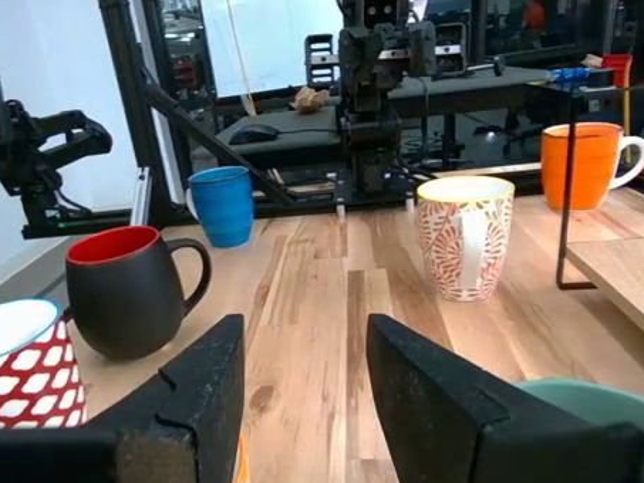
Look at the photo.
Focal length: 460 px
[request] In the tool frame, what's the up-or-down component of the offset to the teal-green mug seen at 606,406 from the tool axis? A rough figure will do.
[reply] down: 7 cm
[request] For the next grasp on the teal-green mug seen at 606,406, shift left or shift right?
[reply] right
[request] How far in the gripper's pointing direction does the teal-green mug seen at 606,406 lie beyond the fingertips? A rough figure will do.
[reply] 6 cm
